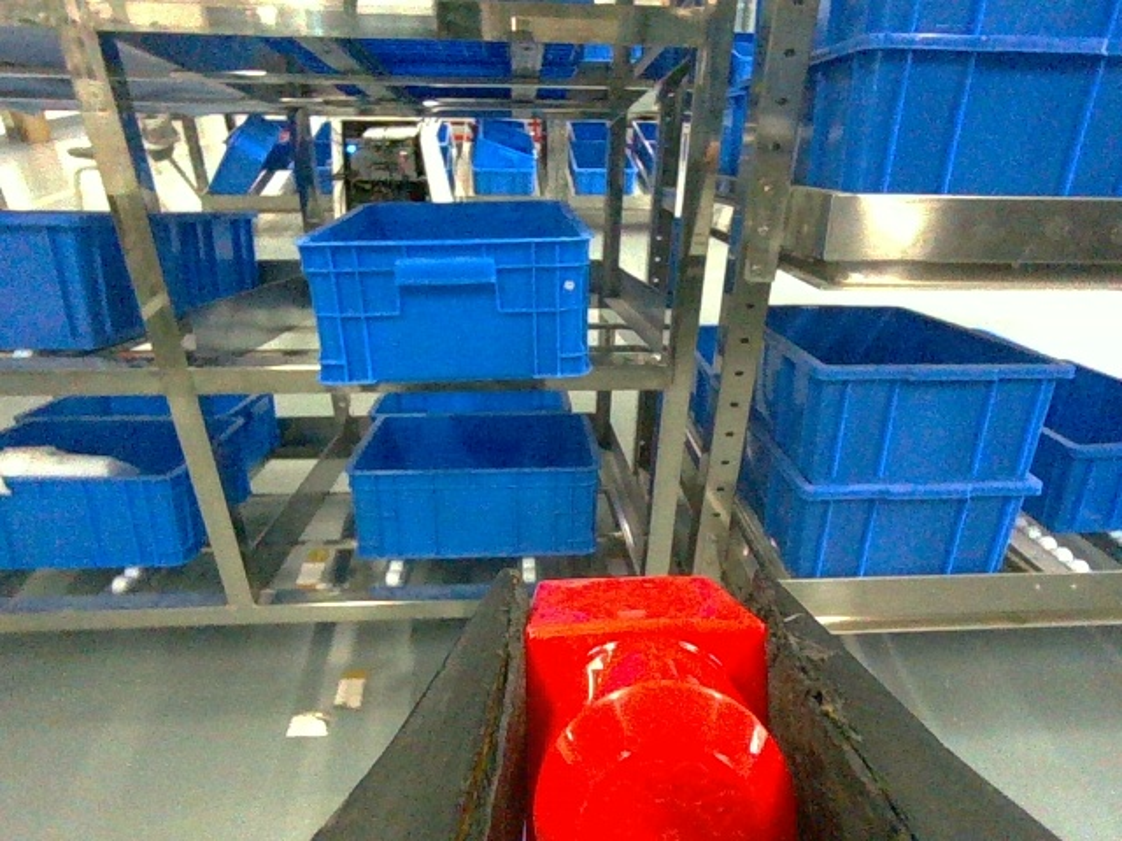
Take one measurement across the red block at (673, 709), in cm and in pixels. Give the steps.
Real span ~ 2.9 cm
Edge pixels: (528, 709), (765, 709)
Apparent span = 765 - 528 = 237 px
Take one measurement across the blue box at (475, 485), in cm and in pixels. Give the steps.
Real span ~ 40.4 cm
Edge pixels: (351, 487), (597, 484)
Apparent span = sqrt((597 - 351)**2 + (487 - 484)**2) = 246 px
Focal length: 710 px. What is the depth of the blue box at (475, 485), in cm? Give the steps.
Distance = focal length * real span / apparent span = 710 * 40.4 / 246 = 116.6 cm
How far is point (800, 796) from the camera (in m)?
0.064
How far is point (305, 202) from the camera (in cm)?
147.7
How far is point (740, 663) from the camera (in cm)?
8.5
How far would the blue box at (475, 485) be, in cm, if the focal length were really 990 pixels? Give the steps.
Distance = focal length * real span / apparent span = 990 * 40.4 / 246 = 162.6 cm
